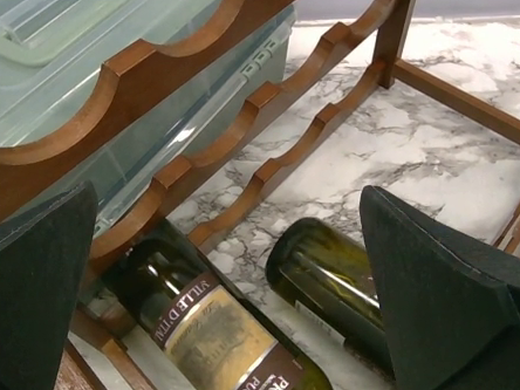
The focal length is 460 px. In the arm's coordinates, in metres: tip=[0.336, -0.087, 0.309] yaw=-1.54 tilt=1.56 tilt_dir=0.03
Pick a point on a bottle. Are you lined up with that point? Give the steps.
Bottle: pixel (238, 360)
Where the gripper would land if it went straight down: (253, 361)
Offset right in the picture ≈ -0.010 m
Offset up in the picture ≈ 0.001 m
Picture right, in the arm's axes = (cos(yaw), sin(yaw)) = (cos(-1.54), sin(-1.54)) = (0.031, -1.000)
Picture up, in the arm's axes = (-sin(yaw), cos(yaw)) = (1.000, 0.031)
Move = offset right * picture right + offset up * picture up = -0.010 * (0.031, -1.000) + 0.001 * (1.000, 0.031) = (0.001, 0.010) m
New position = tip + move = (0.336, -0.087) + (0.001, 0.010) = (0.337, -0.077) m
Length of the move = sqrt(0.001^2 + 0.010^2) = 0.010 m
Lined up (within 0.02 m)? 0.010 < 0.02, so yes
